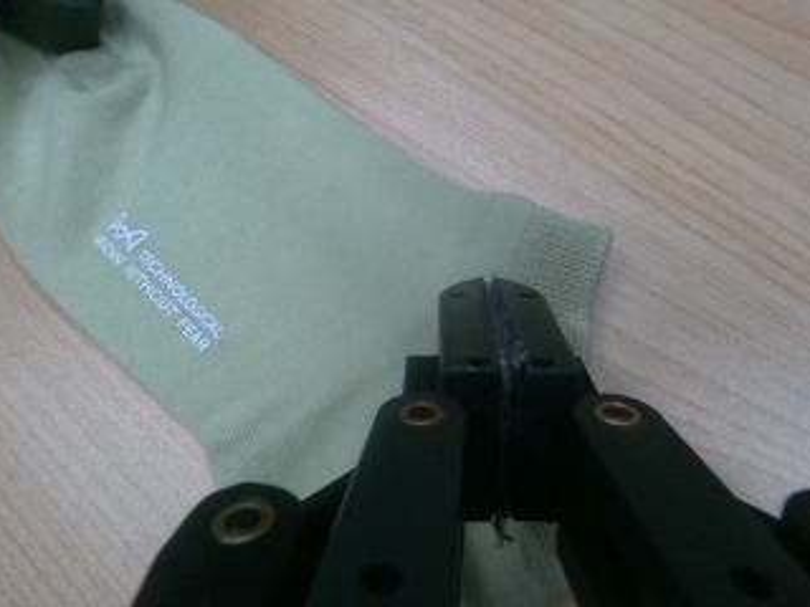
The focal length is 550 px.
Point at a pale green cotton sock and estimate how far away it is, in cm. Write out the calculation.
Pixel: (241, 239)
Edges: (169, 409), (329, 108)
Apparent size = sqrt((329 - 169)**2 + (409 - 108)**2) = 341 px
True size ~ 8.3 cm
Distance = focal length * true size / apparent size = 550 * 8.3 / 341 = 13.4 cm
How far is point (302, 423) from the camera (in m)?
0.09
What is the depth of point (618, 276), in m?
0.12
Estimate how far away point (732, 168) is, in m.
0.13
